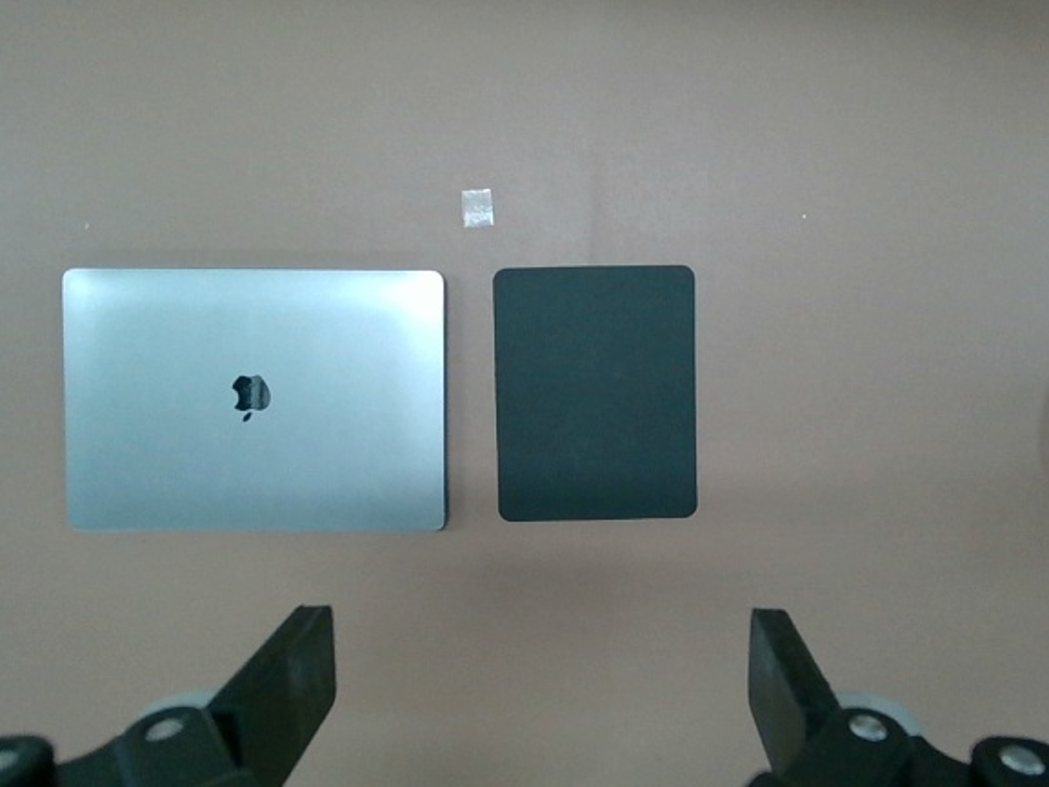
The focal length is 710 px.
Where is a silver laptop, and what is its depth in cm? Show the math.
Pixel: (240, 397)
Edge pixels: (66, 399), (444, 399)
Size in the image = 444 - 66 = 378 px
True size ~ 30.2 cm
Depth = focal length * true size / size in the image = 710 * 30.2 / 378 = 56.7 cm
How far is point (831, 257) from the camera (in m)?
0.57
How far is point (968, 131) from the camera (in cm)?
57.1
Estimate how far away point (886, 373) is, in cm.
58.0
